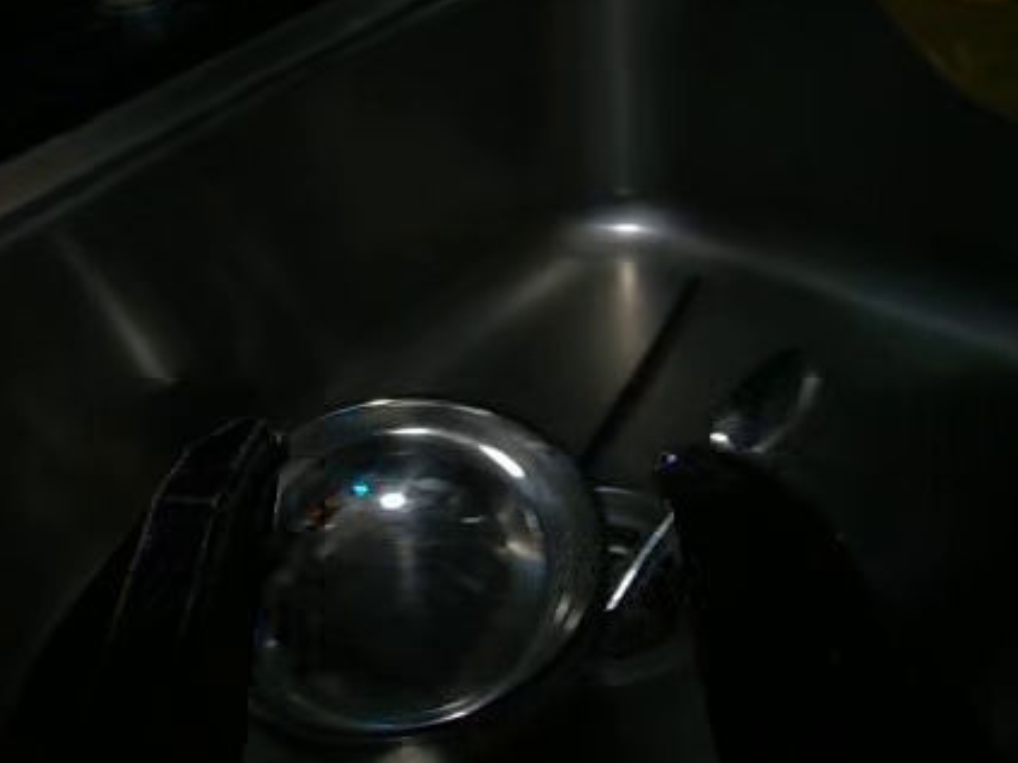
the small steel bowl span across: 13.4 cm
the small steel bowl depth from viewpoint: 41.6 cm
